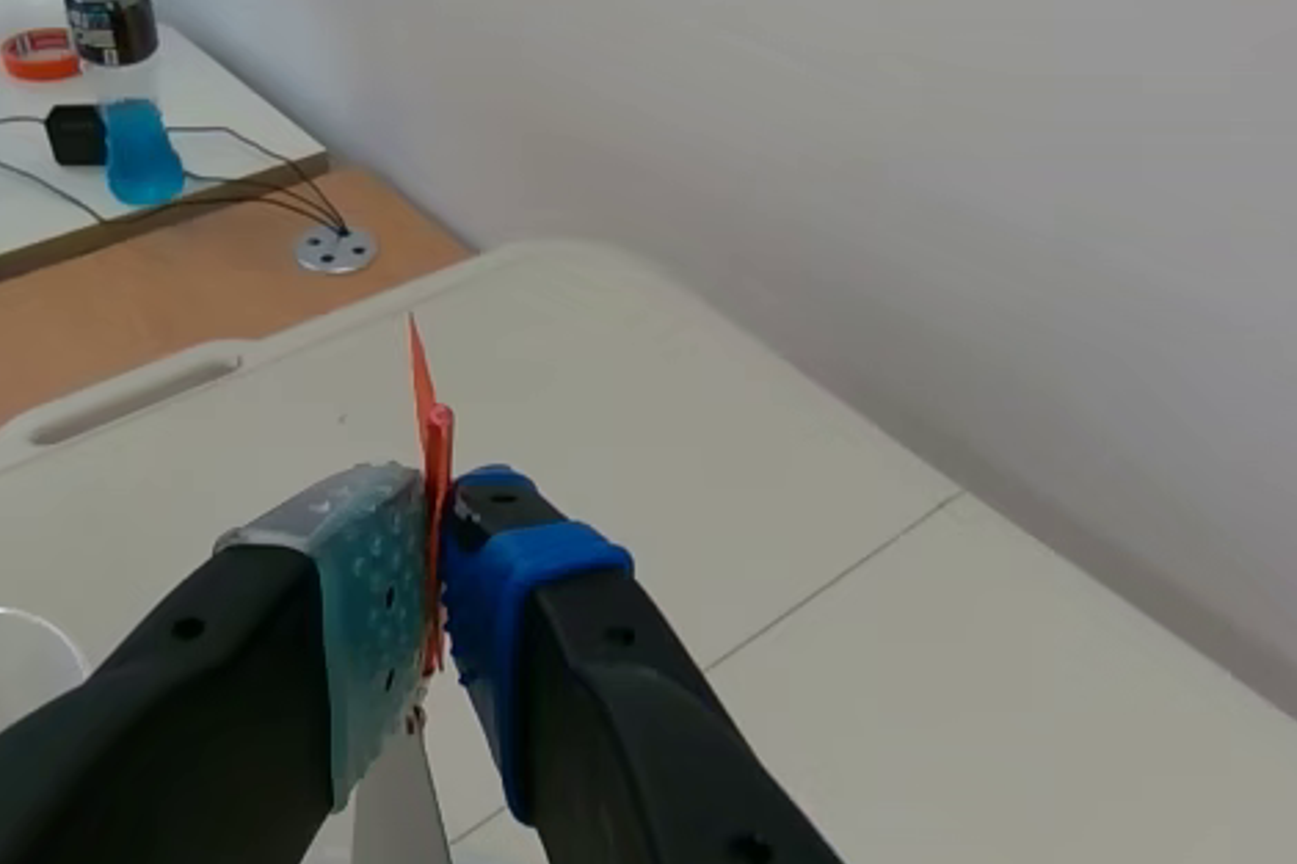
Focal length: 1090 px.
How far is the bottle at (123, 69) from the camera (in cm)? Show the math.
Actual size ≈ 5.8 cm
Endpoints: (89, 76), (156, 64)
Size in the image = √((156 − 89)² + (76 − 64)²) = 68 px
Distance = focal length × actual size ÷ size in the image = 1090 × 5.8 ÷ 68 = 93.0 cm
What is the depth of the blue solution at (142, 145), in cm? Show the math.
Actual size ≈ 9.1 cm
Endpoints: (137, 100), (149, 205)
Size in the image = √((149 − 137)² + (205 − 100)²) = 106 px
Distance = focal length × actual size ÷ size in the image = 1090 × 9.1 ÷ 106 = 93.6 cm
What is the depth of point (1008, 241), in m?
0.569
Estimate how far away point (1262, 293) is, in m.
0.482
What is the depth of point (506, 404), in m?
0.509
